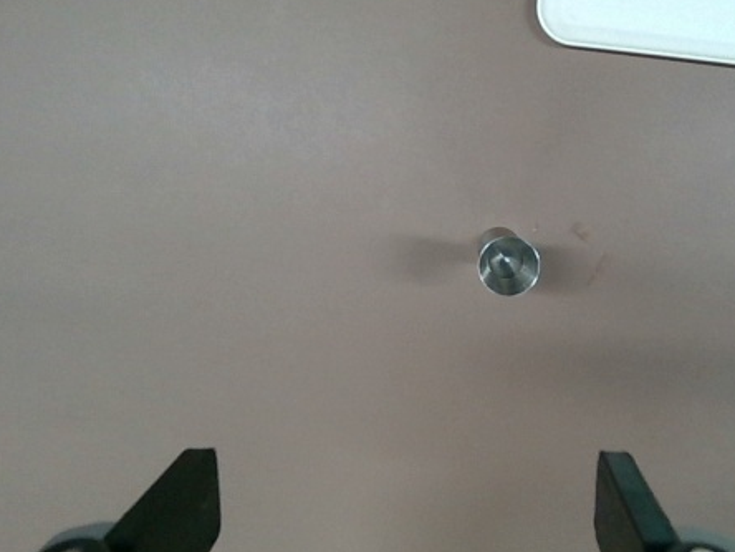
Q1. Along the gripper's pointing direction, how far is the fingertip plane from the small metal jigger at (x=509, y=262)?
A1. 34.3 centimetres

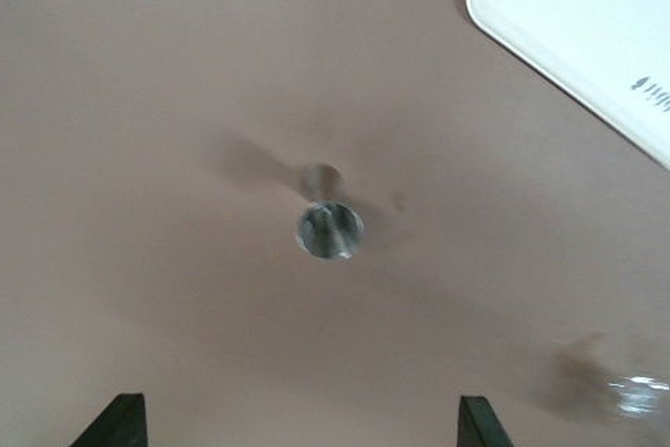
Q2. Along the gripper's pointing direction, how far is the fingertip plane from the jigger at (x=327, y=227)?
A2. 24.1 centimetres

